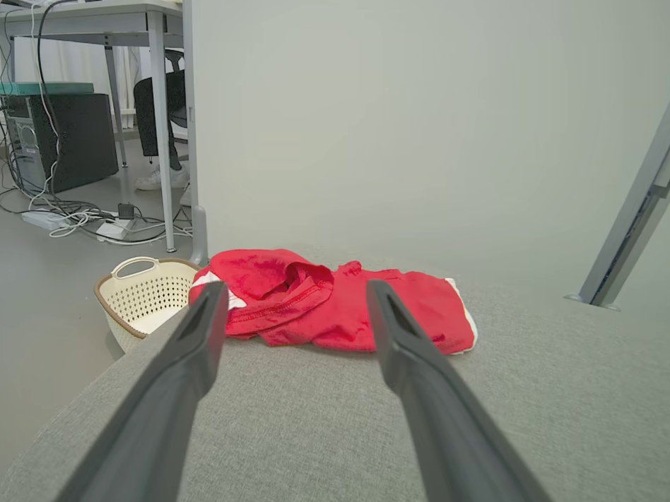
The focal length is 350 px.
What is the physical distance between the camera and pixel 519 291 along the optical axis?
45.6 centimetres

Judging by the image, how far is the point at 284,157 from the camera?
0.850 metres

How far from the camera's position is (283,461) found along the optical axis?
213 millimetres

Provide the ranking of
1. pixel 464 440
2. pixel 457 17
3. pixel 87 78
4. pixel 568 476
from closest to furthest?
pixel 464 440, pixel 568 476, pixel 457 17, pixel 87 78

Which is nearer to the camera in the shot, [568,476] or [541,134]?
[568,476]

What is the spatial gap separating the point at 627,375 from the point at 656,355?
71 millimetres

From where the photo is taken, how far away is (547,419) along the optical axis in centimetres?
26.0

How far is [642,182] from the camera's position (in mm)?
678

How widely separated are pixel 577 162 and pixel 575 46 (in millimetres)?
200

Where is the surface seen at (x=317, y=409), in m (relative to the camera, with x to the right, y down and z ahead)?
(-0.012, 0.116, 0.249)

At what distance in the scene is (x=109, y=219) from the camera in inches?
52.58

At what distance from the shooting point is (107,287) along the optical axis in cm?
78.8

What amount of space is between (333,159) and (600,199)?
0.537m

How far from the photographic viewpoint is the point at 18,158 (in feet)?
4.407

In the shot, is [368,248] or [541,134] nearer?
[541,134]

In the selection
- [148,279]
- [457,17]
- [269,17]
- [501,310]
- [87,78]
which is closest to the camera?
[501,310]

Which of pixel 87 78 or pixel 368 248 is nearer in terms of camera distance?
pixel 368 248

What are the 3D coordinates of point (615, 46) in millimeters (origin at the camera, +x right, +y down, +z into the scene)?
(472, -345, 614)

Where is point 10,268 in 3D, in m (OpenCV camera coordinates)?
(-1.044, 0.055, 1.016)

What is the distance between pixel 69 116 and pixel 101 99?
8.87 inches

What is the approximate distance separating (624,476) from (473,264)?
61.9cm

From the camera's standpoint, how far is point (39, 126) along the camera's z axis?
1.303 m

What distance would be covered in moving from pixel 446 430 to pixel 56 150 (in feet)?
6.250
